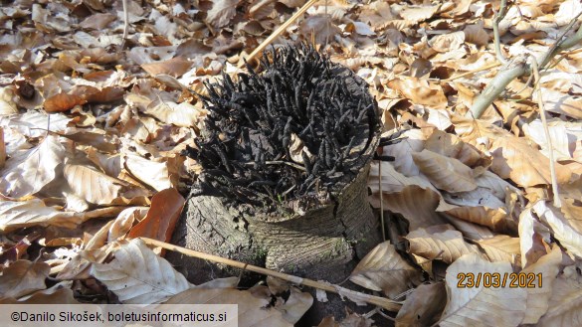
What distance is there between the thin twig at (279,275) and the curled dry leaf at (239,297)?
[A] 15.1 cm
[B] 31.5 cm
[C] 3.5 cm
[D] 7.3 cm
C
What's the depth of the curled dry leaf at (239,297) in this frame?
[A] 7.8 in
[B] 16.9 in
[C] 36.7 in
B
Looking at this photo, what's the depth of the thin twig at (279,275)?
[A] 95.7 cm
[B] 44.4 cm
B
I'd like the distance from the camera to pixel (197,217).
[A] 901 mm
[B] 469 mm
B
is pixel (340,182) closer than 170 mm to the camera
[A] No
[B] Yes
A
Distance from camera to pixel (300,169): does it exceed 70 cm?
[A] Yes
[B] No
B
